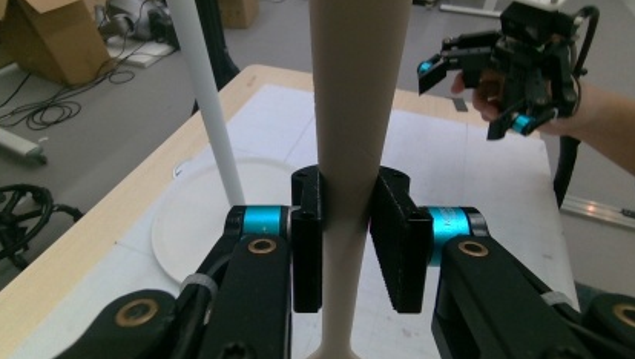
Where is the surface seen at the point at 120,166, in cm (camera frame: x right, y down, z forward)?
(-83.3, -5.5, 138.4)

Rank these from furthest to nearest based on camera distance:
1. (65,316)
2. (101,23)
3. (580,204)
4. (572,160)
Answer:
(101,23) → (580,204) → (572,160) → (65,316)

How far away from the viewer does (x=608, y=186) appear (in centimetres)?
133.3

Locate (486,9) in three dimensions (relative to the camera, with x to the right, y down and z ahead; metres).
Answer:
(1.411, -1.412, 2.752)

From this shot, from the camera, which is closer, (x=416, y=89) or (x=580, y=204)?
(x=580, y=204)

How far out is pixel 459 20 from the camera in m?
2.658

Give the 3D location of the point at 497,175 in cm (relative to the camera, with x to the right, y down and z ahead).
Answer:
(26.0, -0.6, 48.1)

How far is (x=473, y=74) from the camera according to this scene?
14.08 inches

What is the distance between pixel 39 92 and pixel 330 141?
2.317m

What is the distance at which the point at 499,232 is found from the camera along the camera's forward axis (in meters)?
0.408

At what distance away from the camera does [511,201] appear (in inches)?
17.50

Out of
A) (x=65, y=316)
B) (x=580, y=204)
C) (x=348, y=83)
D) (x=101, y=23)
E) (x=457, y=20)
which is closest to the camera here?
(x=348, y=83)

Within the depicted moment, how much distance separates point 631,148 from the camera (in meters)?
0.367

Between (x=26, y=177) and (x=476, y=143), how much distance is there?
164.0 centimetres

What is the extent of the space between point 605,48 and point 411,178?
8.435 feet

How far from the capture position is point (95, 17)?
81.09 inches

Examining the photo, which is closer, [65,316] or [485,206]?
[65,316]

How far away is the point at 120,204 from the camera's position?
0.447 meters

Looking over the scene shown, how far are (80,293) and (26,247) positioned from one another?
3.377 ft

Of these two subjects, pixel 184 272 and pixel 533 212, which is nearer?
pixel 184 272

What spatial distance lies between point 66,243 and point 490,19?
3.172 meters

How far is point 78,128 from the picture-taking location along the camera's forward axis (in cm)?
156.1

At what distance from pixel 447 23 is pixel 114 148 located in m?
2.486
